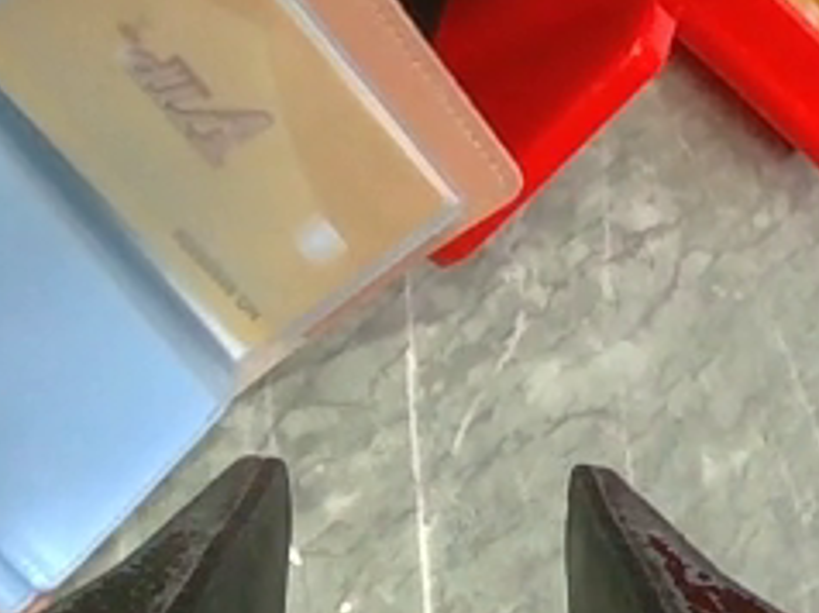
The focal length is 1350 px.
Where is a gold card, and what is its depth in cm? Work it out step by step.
Location: (170, 63)
Edges: (104, 196), (305, 18)
Span in pixels = √((305 − 104)² + (196 − 18)²) = 268 px
Physical span ≈ 5.5 cm
Depth = focal length × physical span ÷ span in pixels = 1350 × 5.5 ÷ 268 = 27.7 cm
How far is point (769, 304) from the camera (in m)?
0.433
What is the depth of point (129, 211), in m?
0.272
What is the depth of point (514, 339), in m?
0.356
